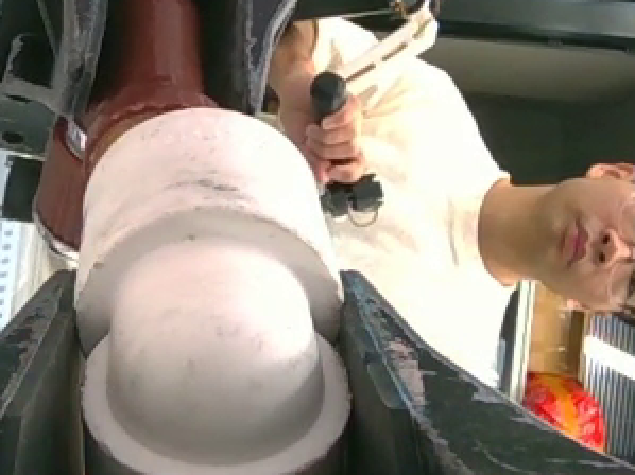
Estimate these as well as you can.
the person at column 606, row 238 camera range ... 112.3 centimetres
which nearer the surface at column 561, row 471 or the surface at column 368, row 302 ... the surface at column 561, row 471
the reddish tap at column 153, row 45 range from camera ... 18.9 centimetres
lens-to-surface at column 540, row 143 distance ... 470.6 centimetres
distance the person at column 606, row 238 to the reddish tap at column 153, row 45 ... 100.6 centimetres
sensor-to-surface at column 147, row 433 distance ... 10.3 centimetres
